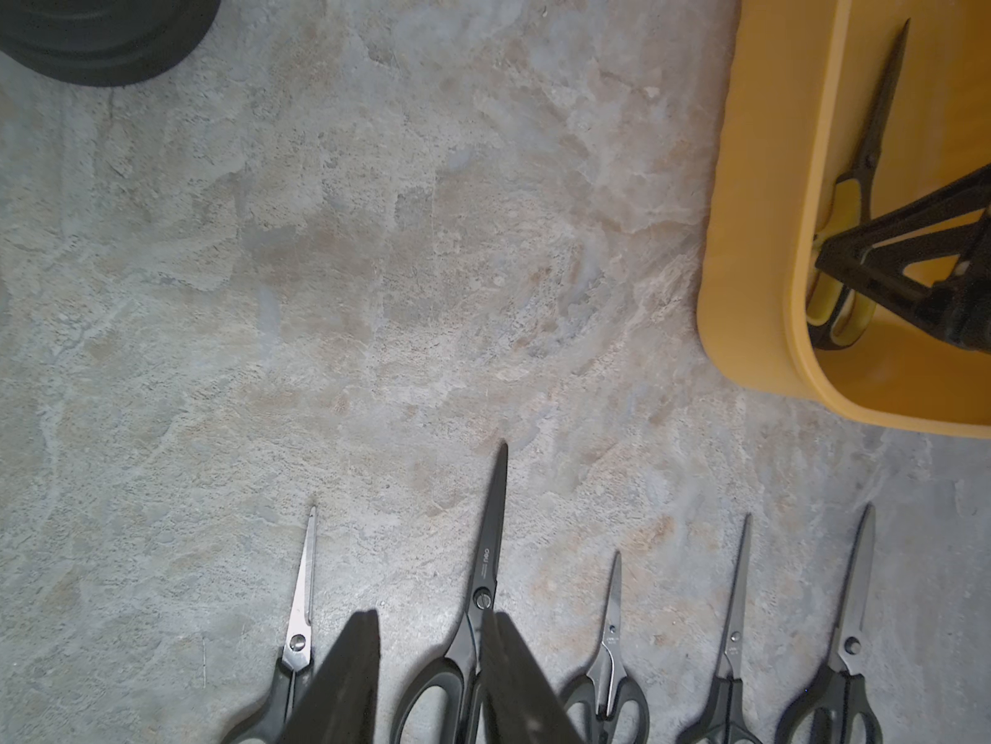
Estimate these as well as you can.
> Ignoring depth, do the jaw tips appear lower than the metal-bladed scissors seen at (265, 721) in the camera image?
Nope
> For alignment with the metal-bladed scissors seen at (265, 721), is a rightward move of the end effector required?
Nope
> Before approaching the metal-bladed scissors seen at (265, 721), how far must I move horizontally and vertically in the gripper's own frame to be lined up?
Left by 0.082 m and down by 0.136 m
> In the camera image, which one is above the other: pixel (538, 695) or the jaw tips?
The jaw tips
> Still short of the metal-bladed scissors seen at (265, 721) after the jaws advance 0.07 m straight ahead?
Nope
